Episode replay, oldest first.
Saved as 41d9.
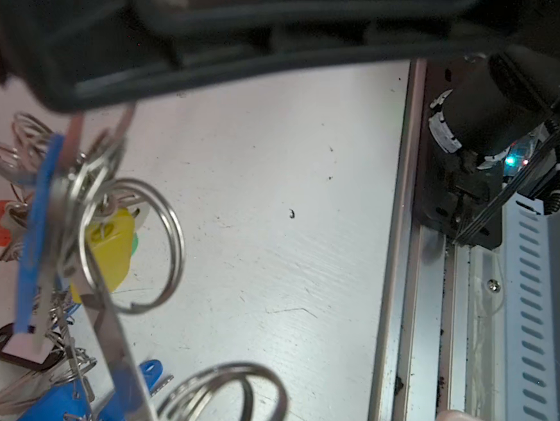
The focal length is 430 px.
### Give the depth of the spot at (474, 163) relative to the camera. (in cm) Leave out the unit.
39.8

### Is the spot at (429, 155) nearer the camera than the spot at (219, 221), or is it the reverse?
spot at (219, 221)

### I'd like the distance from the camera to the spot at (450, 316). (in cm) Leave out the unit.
34.2

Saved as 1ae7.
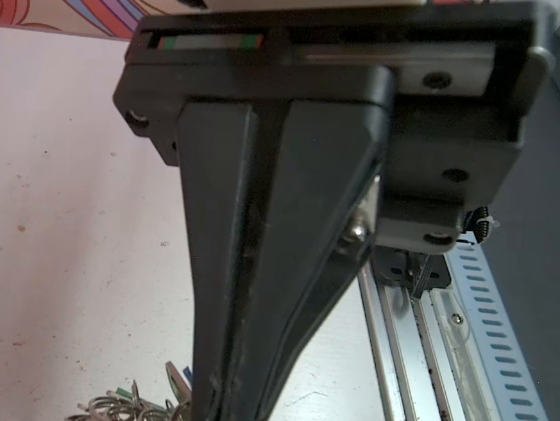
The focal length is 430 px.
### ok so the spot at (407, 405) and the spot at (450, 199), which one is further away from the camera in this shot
spot at (407, 405)

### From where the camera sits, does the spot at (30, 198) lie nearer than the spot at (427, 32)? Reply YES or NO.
NO.

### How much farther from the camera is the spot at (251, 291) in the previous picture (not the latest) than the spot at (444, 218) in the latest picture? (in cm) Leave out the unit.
14.9

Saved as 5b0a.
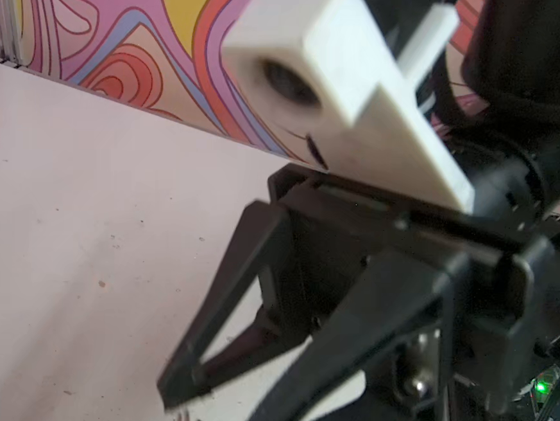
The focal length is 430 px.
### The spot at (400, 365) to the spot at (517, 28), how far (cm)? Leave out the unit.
11.3

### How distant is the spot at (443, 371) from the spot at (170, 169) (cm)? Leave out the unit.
46.7

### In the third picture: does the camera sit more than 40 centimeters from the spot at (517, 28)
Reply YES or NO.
NO.

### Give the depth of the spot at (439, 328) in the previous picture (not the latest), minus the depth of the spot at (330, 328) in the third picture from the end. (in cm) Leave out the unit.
12.0

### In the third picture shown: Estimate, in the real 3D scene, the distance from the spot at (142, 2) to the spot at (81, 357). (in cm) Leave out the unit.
51.3

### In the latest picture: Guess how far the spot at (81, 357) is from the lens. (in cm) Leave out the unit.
33.9

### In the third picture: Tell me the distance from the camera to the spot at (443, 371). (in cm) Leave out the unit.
15.2

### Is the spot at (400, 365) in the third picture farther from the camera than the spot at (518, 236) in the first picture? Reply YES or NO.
NO.

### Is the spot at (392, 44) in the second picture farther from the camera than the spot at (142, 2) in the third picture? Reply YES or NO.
NO.

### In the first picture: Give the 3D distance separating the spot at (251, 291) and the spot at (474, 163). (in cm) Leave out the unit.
22.0

